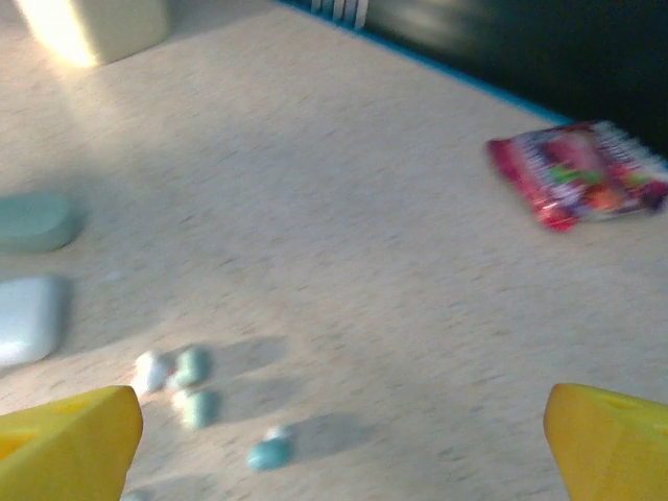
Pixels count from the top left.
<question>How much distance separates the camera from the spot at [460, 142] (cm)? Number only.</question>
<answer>41.9</answer>
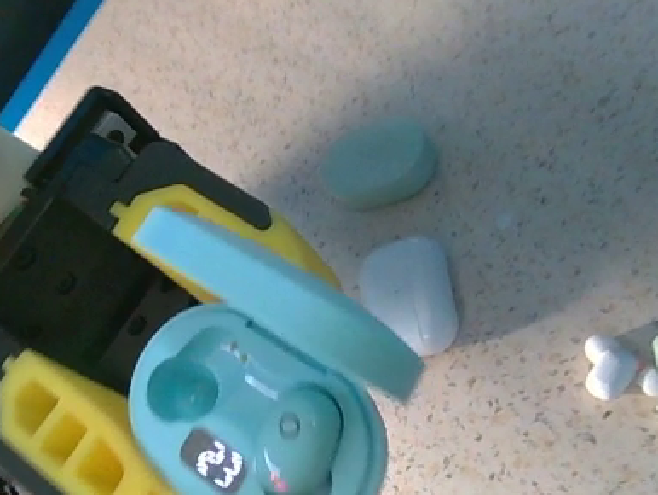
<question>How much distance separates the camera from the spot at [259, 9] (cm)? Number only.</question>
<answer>49.0</answer>
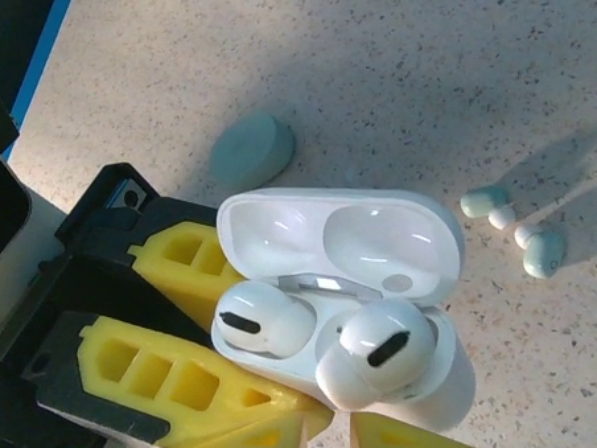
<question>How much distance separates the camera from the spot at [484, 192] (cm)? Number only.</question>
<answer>24.7</answer>
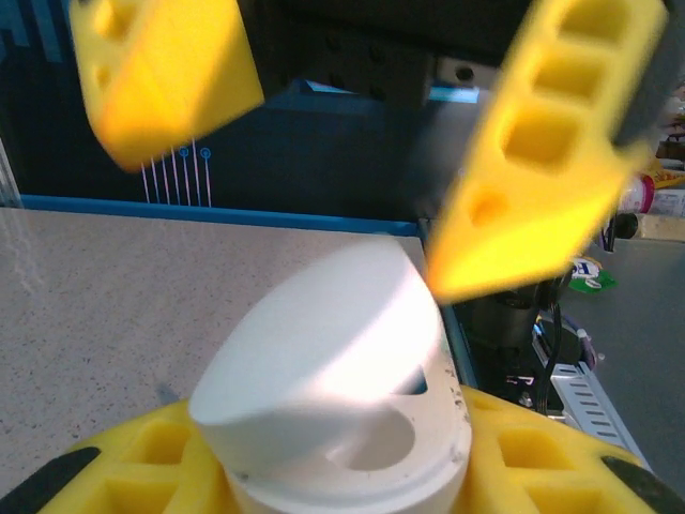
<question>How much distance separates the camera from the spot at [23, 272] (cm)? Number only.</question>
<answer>51.3</answer>
